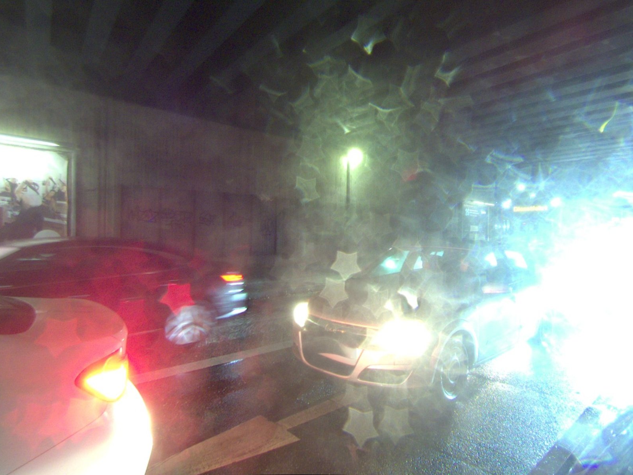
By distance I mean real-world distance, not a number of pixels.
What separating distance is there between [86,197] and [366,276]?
8.17 metres

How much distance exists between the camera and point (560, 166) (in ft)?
74.1

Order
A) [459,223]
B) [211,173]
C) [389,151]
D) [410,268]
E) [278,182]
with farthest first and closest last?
[459,223], [389,151], [278,182], [211,173], [410,268]

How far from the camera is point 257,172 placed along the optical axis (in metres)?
13.4

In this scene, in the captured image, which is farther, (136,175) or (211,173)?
(211,173)

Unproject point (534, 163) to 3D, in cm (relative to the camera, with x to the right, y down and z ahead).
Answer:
(1205, -395, 2219)

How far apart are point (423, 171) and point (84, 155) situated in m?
16.1

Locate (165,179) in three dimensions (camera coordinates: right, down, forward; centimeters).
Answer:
(-435, -161, 1116)

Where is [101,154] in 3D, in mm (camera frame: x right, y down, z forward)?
(-5593, -2067, 9994)

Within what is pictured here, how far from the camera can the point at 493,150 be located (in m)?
18.7

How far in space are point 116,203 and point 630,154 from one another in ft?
73.9

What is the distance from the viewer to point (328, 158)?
1583cm

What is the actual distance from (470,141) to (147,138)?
13059mm

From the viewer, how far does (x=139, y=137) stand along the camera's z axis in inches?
416

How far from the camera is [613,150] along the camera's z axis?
18.5 metres

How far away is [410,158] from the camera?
848 inches

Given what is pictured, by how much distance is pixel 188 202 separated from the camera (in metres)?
11.7

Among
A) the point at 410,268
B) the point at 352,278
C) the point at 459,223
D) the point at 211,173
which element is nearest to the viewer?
the point at 352,278

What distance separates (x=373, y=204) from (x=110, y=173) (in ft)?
36.7

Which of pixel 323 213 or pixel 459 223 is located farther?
pixel 459 223

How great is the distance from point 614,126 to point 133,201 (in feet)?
52.9

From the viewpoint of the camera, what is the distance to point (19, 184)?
867cm

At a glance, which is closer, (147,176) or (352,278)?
(352,278)
